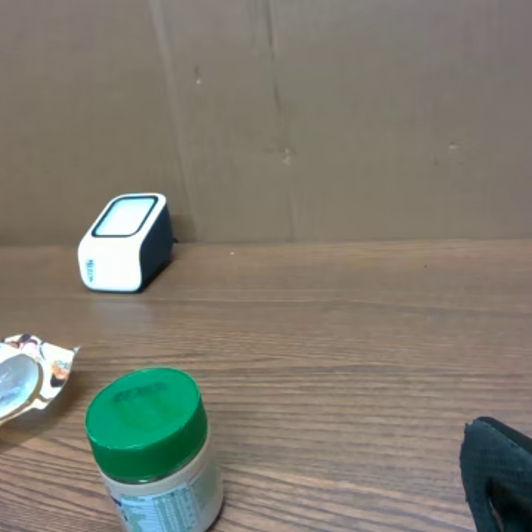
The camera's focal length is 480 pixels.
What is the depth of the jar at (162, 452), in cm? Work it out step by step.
Physical span ≈ 6.0 cm
Endpoints: (100, 468), (210, 440)
Span in pixels = √((210 - 100)² + (468 - 440)²) = 114 px
Distance = focal length · physical span / span in pixels = 480 · 6.0 / 114 = 25.3 cm
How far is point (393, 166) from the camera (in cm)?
56.9
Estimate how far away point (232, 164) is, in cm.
63.6
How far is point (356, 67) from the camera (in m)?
0.53
